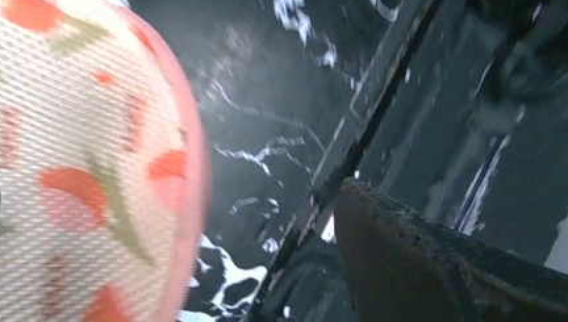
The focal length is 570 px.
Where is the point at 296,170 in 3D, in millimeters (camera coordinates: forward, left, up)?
(268, -4, -4)

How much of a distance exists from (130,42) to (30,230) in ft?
0.24

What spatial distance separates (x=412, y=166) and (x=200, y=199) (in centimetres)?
13.1

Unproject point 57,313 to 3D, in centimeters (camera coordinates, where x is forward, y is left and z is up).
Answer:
(19.1, 7.9, -5.3)

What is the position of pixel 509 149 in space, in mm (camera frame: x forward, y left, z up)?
(311, -110, 7)

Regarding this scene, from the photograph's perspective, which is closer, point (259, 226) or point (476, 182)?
point (259, 226)

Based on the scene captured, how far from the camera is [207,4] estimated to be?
0.798ft

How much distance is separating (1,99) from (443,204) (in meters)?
0.21

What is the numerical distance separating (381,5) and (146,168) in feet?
0.47

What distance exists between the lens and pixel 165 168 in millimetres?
197

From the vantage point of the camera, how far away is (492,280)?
0.283 ft

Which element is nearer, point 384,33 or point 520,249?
point 384,33

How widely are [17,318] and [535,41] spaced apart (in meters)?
0.27

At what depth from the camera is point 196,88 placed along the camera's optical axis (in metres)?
0.24

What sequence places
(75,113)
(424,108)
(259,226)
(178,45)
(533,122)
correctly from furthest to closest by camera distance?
(533,122) → (424,108) → (259,226) → (178,45) → (75,113)

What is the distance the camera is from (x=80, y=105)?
0.19 meters

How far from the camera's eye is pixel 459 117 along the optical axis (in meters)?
0.30

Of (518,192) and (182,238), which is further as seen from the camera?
(518,192)

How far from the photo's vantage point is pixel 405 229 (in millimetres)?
109

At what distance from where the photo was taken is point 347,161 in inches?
10.96

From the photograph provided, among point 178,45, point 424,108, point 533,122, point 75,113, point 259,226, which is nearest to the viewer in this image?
point 75,113

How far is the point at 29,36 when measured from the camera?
0.18 metres

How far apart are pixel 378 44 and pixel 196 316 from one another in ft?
0.49
